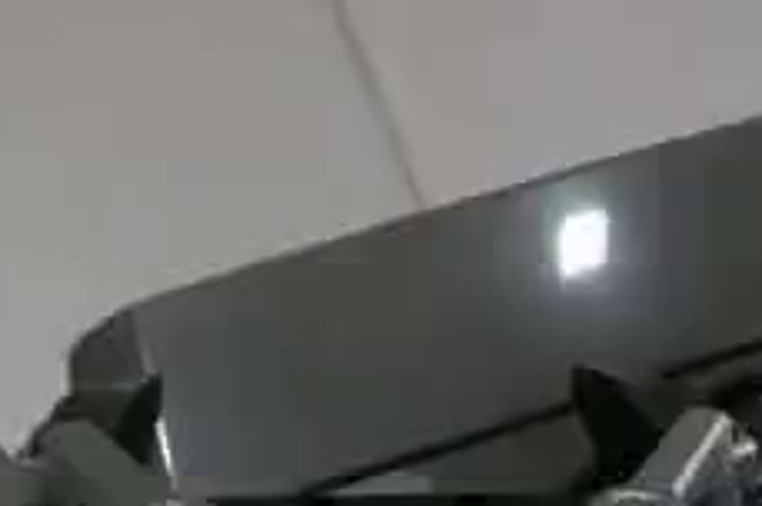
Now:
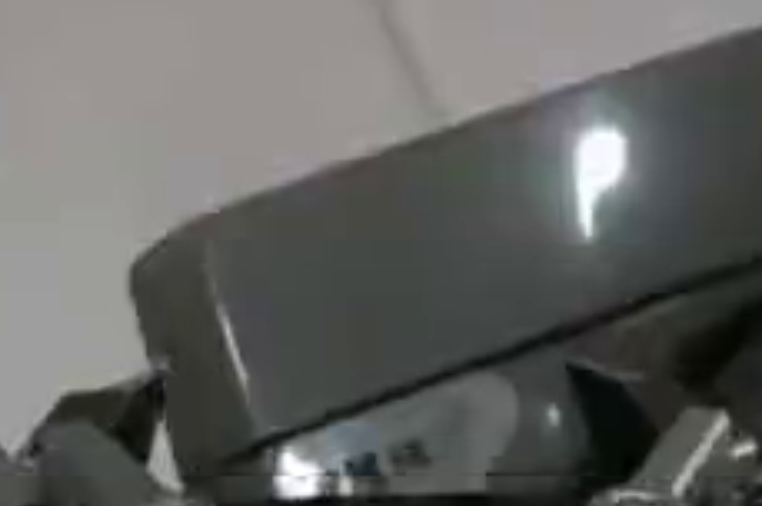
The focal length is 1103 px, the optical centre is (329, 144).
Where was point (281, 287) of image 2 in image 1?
[220, 378]
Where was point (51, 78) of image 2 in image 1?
[38, 140]
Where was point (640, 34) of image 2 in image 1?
[622, 118]
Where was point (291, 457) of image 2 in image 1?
out of view
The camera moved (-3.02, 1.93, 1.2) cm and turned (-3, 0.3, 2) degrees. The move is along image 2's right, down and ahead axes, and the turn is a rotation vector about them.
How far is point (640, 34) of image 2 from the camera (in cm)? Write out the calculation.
Same point in image 1: (622, 118)
Lens distortion: small
With the camera's turn undone = (622, 118) rotated by (3, -0.3, -2) degrees = (615, 50)
Shift in x = 615 - 640 = -25 px
Pixels from centre = 615 - 329 = 286 px
Depth = (focal length · move right - pixels from centre · move ahead) / shift = (1103 · (-3.02) - 286 · 1.2) / (-25) = (-3331.06 - 343.2) / (-25) = -3674.26 / (-25) = 147.0 cm
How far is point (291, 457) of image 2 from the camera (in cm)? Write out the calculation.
Same point in image 1: out of view, so can't triangulate
Depth ≈ 51.1 cm
